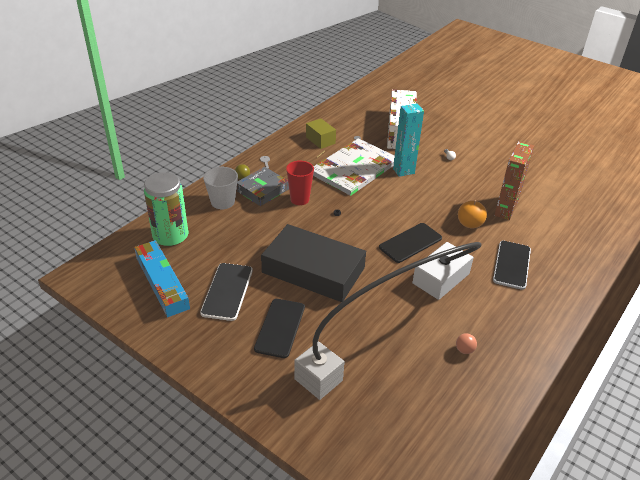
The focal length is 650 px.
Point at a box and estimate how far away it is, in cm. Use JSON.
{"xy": [408, 139], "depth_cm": 163.6}
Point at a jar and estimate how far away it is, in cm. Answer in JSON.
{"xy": [166, 208], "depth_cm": 140.2}
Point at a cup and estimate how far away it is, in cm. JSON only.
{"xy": [221, 193], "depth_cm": 154.1}
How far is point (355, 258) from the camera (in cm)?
138.4
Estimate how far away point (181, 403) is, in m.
2.26
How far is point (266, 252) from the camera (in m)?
1.39
